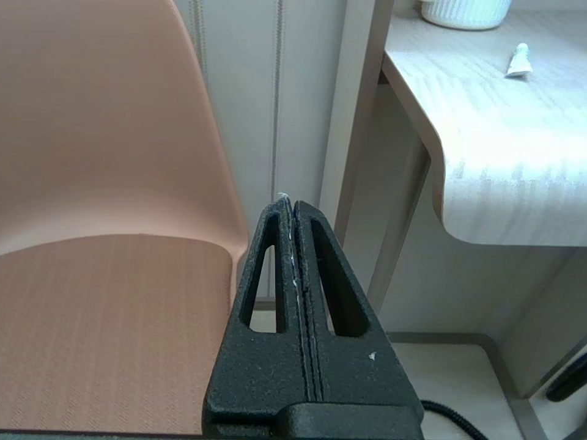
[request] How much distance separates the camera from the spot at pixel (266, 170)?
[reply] 67.6 centimetres
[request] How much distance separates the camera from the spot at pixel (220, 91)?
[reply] 57.0 centimetres
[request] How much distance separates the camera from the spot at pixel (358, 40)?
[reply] 45.8 centimetres
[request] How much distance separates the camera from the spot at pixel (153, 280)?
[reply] 53.5 centimetres
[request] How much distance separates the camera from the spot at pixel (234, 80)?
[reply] 56.1 centimetres
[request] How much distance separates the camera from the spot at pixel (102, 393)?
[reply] 42.1 centimetres
